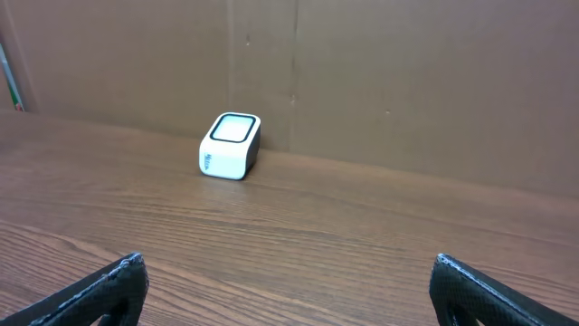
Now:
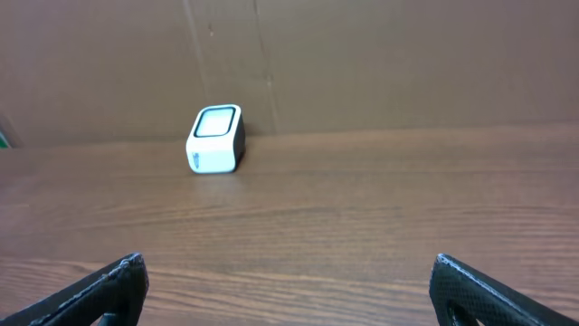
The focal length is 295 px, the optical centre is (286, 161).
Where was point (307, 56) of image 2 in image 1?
[335, 83]
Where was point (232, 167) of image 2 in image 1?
[241, 176]
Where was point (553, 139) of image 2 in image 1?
[562, 213]
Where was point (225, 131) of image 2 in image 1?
[241, 139]
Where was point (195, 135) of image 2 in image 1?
[211, 137]
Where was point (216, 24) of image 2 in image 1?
[254, 36]
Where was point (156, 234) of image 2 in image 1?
[153, 226]
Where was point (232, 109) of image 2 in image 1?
[253, 119]
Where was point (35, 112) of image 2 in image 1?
[58, 82]
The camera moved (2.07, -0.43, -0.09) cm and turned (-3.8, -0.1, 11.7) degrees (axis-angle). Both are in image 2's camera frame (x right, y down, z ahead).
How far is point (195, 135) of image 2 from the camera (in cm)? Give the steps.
Match in image 1: (211, 137)
Lens distortion: small
Corrected for the turn = (211, 137) rotated by (3.8, 0.1, -11.7) degrees = (206, 133)
Shift in x = 206 - 195 = 11 px
Pixels from centre = 206 - 286 = -80 px
Depth = (focal length · move right - pixels from centre · move ahead) / shift = (295 · 2.07 - (-80) · (-0.09)) / 11 = (610.65 - 7.2) / 11 = 603.45 / 11 = 54.9 cm
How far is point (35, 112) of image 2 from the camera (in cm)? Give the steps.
Match in image 1: (58, 82)
Lens distortion: small
Corrected for the turn = (58, 82) rotated by (3.8, 0.1, -11.7) degrees = (42, 110)
Shift in x = 42 - 35 = 7 px, too small to triangulate
Depth by eye ≈ 78.7 cm
